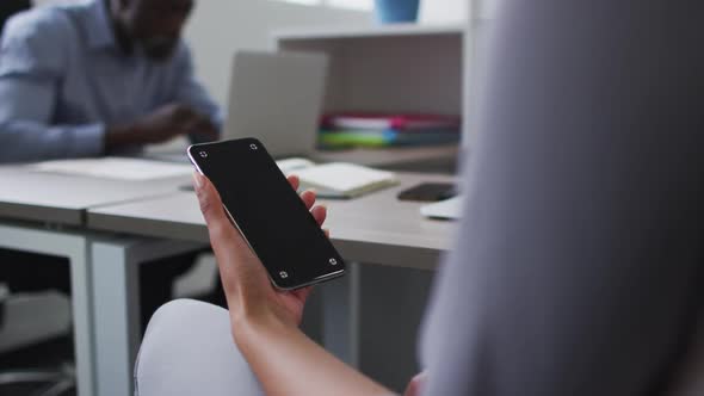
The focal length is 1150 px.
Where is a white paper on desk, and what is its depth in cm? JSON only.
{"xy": [115, 168], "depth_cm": 202.8}
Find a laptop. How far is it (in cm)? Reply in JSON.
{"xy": [272, 103], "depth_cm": 215.3}
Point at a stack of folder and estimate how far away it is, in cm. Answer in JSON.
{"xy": [388, 130], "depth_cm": 261.0}
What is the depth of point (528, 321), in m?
1.046
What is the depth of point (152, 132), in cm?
233.8
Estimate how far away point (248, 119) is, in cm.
209.0
